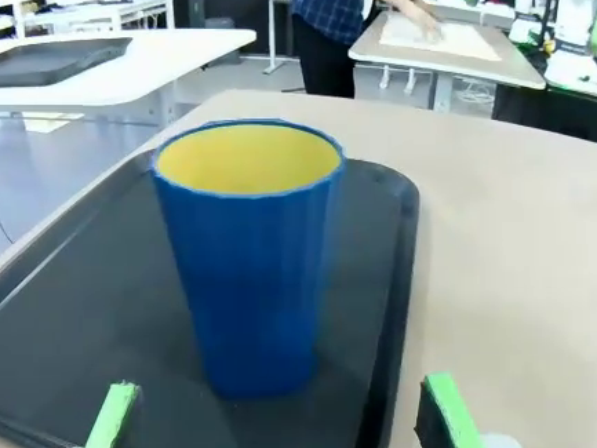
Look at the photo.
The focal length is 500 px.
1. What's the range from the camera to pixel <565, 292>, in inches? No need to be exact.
It's about 12in away.
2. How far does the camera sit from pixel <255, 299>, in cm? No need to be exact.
Around 20cm.
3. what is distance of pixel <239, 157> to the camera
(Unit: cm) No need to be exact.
22cm, roughly.
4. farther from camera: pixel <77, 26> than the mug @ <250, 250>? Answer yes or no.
yes
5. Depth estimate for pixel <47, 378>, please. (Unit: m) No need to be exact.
0.24m or so.
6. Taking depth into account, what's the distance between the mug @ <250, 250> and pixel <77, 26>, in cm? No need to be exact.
approx 400cm
